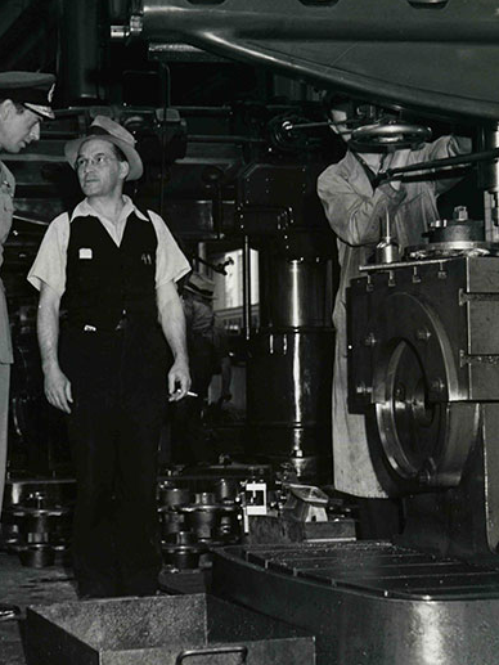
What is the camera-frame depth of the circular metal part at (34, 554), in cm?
445.3
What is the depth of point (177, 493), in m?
4.516
